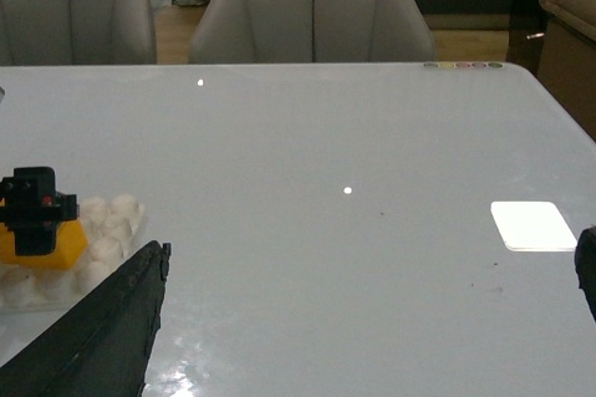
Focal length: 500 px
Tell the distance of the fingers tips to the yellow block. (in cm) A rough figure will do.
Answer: 38 centimetres
